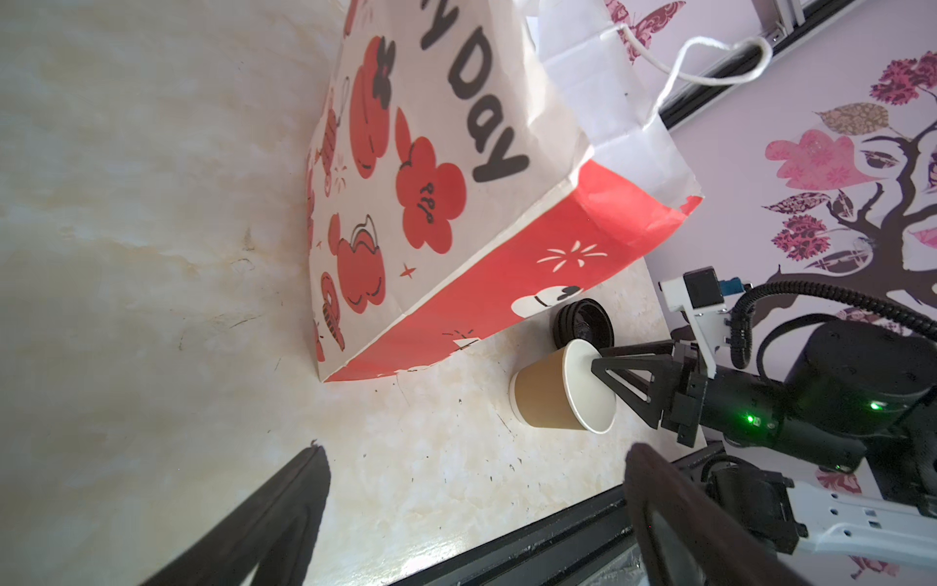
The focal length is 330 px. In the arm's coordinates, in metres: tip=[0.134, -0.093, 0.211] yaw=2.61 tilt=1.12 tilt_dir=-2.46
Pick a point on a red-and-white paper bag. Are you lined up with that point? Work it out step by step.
Red-and-white paper bag: pixel (456, 177)
Spot straight below the gripper: (303, 479)
Error right in the picture ≈ -0.021 m, after correcting for the viewing angle (in raw pixels, the point is right of the landing spot)
Error up in the picture ≈ 0.081 m
Picture right, in the arm's axes = (cos(yaw), sin(yaw)) = (cos(2.61), sin(2.61)) = (-0.862, 0.507)
Picture up, in the arm's axes = (-sin(yaw), cos(yaw)) = (-0.507, -0.862)
Move = error right * picture right + error up * picture up = -0.021 * (-0.862, 0.507) + 0.081 * (-0.507, -0.862) = (-0.023, -0.080) m
New position = tip + move = (0.134, -0.093) + (-0.023, -0.080) = (0.111, -0.173) m
Distance to move = sqrt((-0.023)^2 + (-0.080)^2) = 0.083 m
Lined up (within 0.02 m)? 0.083 >= 0.02, so no
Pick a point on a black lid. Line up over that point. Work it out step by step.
Black lid: pixel (583, 325)
Spot straight below the gripper: (303, 479)
Error right in the picture ≈ 0.343 m
Error up in the picture ≈ 0.194 m
Picture right, in the arm's axes = (cos(yaw), sin(yaw)) = (cos(2.61), sin(2.61)) = (-0.862, 0.507)
Picture up, in the arm's axes = (-sin(yaw), cos(yaw)) = (-0.507, -0.862)
Move = error right * picture right + error up * picture up = 0.343 * (-0.862, 0.507) + 0.194 * (-0.507, -0.862) = (-0.394, 0.007) m
New position = tip + move = (0.134, -0.093) + (-0.394, 0.007) = (-0.260, -0.086) m
Distance to move = sqrt((-0.394)^2 + 0.007^2) = 0.394 m
Lined up before moving (within 0.02 m)? 0.394 >= 0.02, so no
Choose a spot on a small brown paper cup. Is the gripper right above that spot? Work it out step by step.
Small brown paper cup: pixel (557, 392)
Spot straight below the gripper: (303, 479)
Error right in the picture ≈ 0.203 m
Error up in the picture ≈ 0.072 m
Picture right, in the arm's axes = (cos(yaw), sin(yaw)) = (cos(2.61), sin(2.61)) = (-0.862, 0.507)
Picture up, in the arm's axes = (-sin(yaw), cos(yaw)) = (-0.507, -0.862)
Move = error right * picture right + error up * picture up = 0.203 * (-0.862, 0.507) + 0.072 * (-0.507, -0.862) = (-0.211, 0.041) m
New position = tip + move = (0.134, -0.093) + (-0.211, 0.041) = (-0.077, -0.052) m
Distance to move = sqrt((-0.211)^2 + 0.041^2) = 0.215 m
Lined up (within 0.02 m)? 0.215 >= 0.02, so no
